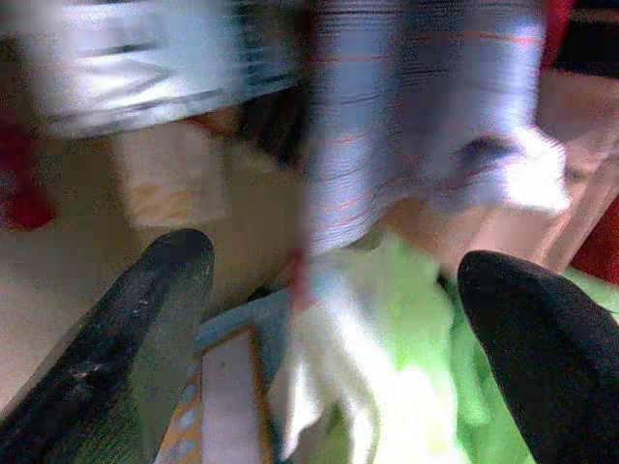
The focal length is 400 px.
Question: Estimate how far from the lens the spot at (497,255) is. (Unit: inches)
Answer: 3.6 in.

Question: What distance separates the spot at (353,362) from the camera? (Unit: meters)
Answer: 0.191 m.

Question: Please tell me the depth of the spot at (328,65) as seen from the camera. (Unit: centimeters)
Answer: 9.0 cm.

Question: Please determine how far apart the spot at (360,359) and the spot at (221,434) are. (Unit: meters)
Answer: 0.387 m.

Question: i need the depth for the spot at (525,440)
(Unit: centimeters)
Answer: 7.5 cm.

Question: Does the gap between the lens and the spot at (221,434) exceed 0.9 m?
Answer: No.

